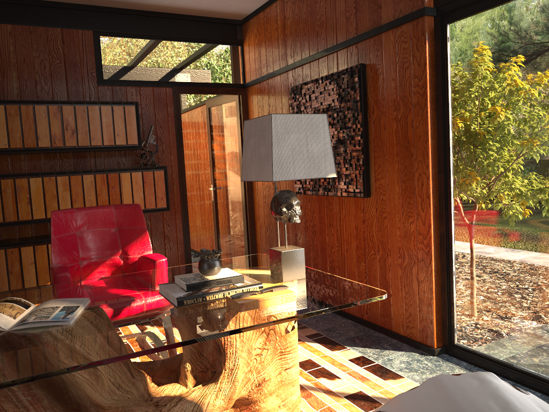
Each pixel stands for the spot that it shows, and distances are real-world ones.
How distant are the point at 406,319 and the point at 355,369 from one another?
532mm

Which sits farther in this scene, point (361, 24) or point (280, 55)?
point (280, 55)

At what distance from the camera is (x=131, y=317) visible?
173cm

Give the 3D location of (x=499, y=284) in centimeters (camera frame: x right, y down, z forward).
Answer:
(116, 40, 245)

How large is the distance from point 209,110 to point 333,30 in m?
2.17

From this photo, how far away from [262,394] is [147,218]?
2604 mm

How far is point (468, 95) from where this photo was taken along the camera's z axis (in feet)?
8.25

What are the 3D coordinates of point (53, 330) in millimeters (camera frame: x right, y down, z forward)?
(-763, 428, 1641)

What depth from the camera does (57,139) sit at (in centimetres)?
365

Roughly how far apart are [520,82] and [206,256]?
5.49ft

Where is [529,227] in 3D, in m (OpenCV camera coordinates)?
(1.22, 0.10, 2.28)

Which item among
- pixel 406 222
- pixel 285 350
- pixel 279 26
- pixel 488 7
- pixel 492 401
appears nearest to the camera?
pixel 492 401

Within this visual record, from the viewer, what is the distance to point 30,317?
1730 mm

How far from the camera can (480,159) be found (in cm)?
248

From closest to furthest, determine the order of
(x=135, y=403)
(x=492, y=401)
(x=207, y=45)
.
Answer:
(x=492, y=401) < (x=135, y=403) < (x=207, y=45)

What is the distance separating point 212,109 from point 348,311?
9.05 feet

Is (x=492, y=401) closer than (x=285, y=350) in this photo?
Yes

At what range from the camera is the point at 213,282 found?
1.94 metres

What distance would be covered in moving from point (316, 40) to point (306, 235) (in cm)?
154

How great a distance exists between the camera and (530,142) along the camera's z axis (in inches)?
88.0

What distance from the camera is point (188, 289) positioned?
74.5 inches

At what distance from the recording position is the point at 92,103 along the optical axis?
3.78 m

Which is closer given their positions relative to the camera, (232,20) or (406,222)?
(406,222)
